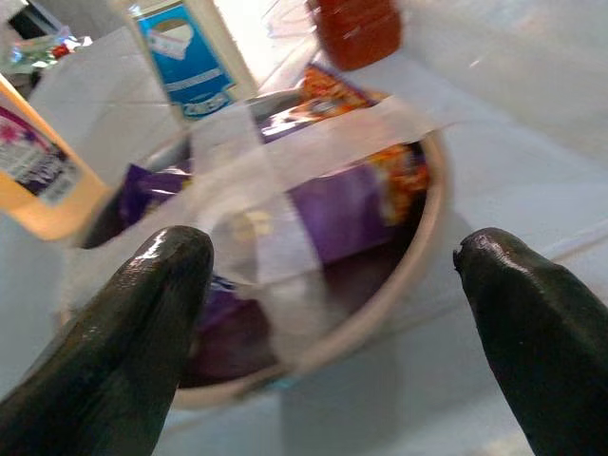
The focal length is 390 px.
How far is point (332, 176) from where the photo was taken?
15.3 centimetres

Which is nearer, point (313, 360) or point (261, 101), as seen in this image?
point (313, 360)

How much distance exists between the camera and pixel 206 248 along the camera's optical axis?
3.65 inches

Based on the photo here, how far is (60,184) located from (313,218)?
18.8 cm

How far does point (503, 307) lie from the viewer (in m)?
0.08

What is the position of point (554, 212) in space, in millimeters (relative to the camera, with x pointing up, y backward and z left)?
(5, -154, -100)

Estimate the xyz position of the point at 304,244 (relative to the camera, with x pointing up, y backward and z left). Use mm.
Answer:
(-8, -150, 0)

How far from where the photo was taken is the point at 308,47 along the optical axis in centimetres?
34.4

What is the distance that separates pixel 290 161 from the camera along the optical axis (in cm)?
16.5

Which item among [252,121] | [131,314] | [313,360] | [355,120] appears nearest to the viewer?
[131,314]

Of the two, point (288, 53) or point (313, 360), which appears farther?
point (288, 53)

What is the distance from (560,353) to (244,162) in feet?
0.46

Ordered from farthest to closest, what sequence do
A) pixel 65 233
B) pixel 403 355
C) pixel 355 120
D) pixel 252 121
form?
pixel 65 233 → pixel 252 121 → pixel 355 120 → pixel 403 355

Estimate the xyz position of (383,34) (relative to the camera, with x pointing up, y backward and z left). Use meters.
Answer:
(0.131, -0.266, -0.055)

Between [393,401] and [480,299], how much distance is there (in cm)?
5.8

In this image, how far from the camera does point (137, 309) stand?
0.06 m

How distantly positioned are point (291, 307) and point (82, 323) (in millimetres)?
102

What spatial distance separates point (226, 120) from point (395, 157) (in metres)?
0.11

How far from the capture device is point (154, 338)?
0.07m

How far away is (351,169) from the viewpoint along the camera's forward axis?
153 millimetres

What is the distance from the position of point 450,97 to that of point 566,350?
191 mm

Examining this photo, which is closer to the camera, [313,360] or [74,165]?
[313,360]

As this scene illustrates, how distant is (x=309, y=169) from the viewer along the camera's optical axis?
158 mm
